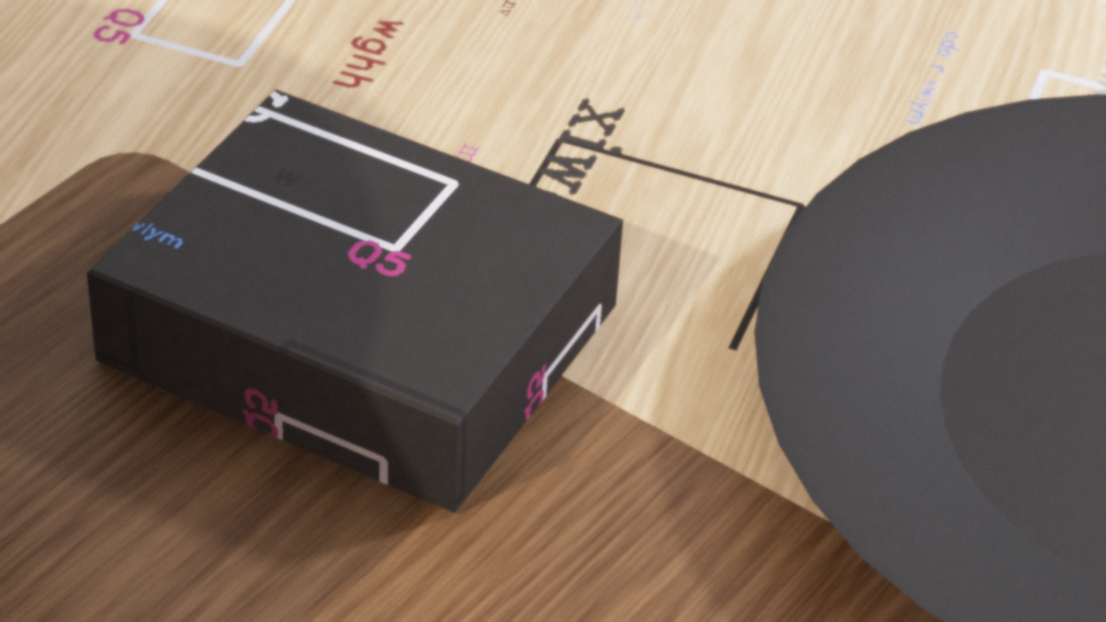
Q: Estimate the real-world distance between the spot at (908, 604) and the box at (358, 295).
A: 12.8 centimetres
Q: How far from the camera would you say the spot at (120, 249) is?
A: 53.8 centimetres
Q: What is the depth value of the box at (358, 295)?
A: 53.1 centimetres
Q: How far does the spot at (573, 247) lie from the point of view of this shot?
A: 54.5 centimetres
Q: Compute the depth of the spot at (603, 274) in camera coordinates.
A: 55.5 centimetres
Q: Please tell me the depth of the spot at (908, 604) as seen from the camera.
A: 51.1 centimetres
